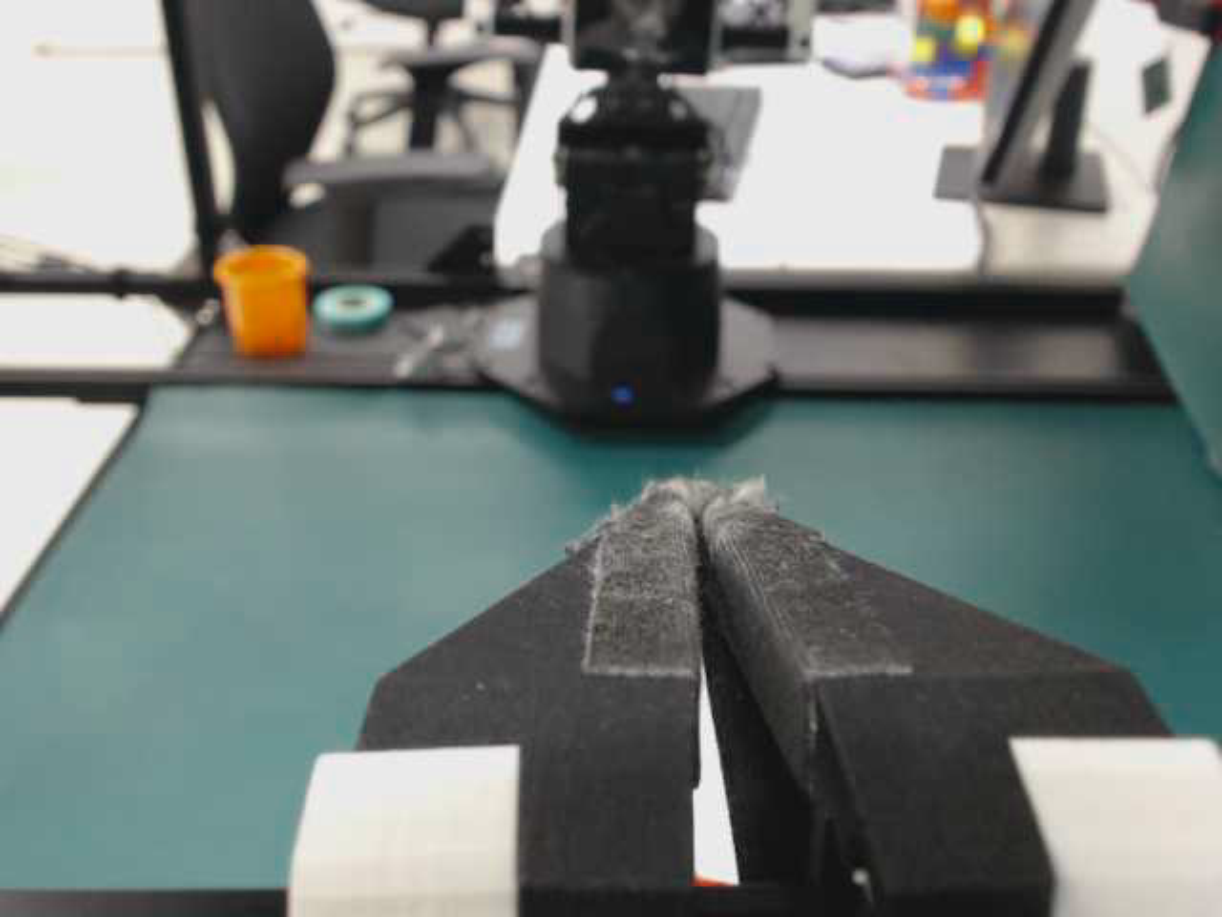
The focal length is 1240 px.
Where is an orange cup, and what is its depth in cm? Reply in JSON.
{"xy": [264, 298], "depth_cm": 85.8}
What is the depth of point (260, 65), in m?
1.505
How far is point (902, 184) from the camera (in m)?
1.269
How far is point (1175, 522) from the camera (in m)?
0.720
